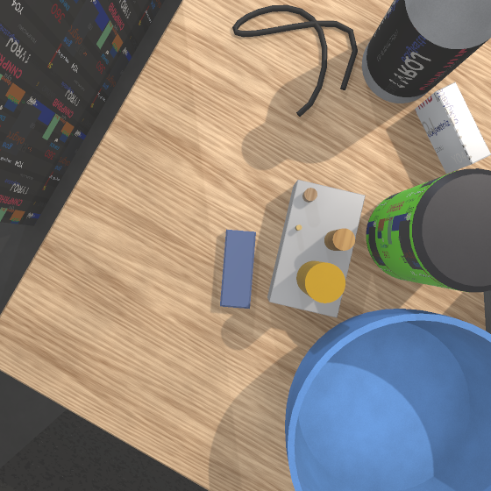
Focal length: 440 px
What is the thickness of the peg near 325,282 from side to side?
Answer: 2.6 centimetres.
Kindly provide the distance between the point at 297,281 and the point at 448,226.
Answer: 11.2 centimetres.
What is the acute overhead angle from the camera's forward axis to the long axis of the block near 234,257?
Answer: 5 degrees.
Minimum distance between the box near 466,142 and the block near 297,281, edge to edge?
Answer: 7.8 centimetres.
